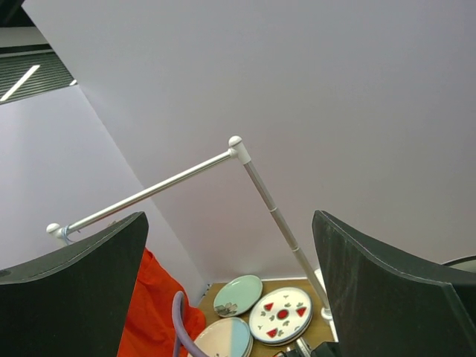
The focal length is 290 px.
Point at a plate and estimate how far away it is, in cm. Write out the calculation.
Position in the image: (239, 295)
Edge pixels: (216, 311), (261, 281)
Apparent span = √((261 − 216)² + (311 − 281)²) = 54 px
True span ≈ 19.3 cm
Depth = focal length × true span / apparent span = 290 × 19.3 / 54 = 103.6 cm
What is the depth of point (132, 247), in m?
0.13
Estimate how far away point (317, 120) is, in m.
0.74
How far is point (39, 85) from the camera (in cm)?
301.4
